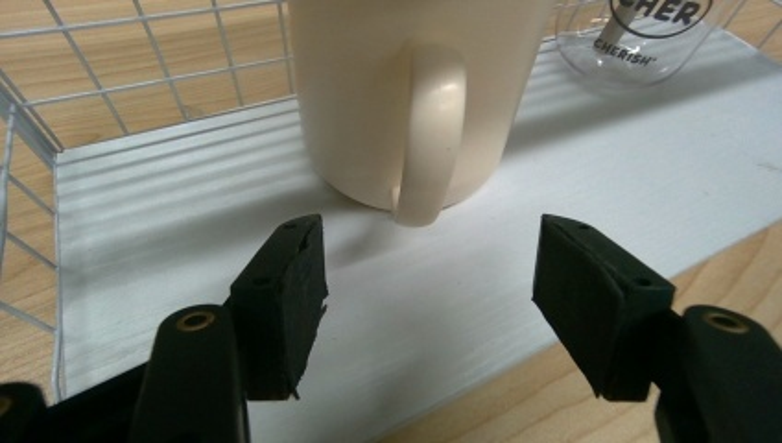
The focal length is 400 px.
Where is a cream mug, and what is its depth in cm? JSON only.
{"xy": [415, 91], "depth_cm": 8.8}
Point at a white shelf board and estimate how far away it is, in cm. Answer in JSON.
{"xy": [570, 185], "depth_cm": 17.5}
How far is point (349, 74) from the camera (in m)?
0.111
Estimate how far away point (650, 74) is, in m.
0.202
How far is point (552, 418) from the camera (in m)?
0.135
